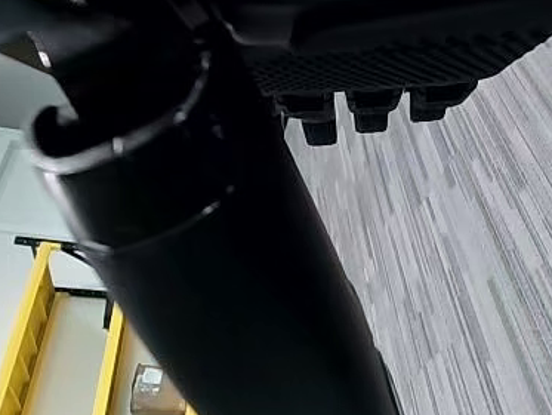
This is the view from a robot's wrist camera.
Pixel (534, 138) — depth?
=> ~92.6 cm.
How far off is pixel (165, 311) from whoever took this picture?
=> ~6.2 cm.
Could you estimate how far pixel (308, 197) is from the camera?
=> ~7.1 cm.
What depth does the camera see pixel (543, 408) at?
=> ~78.3 cm.
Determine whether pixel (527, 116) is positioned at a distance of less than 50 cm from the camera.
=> No.
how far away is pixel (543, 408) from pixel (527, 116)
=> ~61.8 cm.
